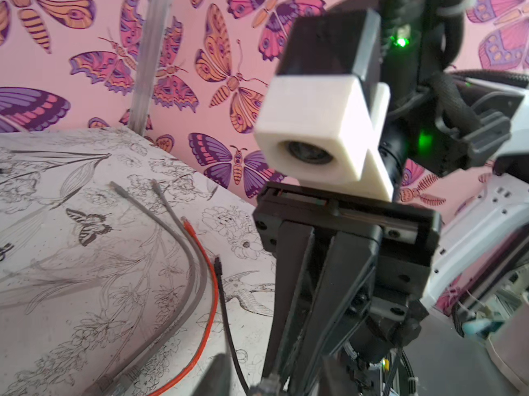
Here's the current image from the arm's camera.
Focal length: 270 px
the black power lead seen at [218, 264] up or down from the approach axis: Down.
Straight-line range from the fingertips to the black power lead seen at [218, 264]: 41.7 centimeters.
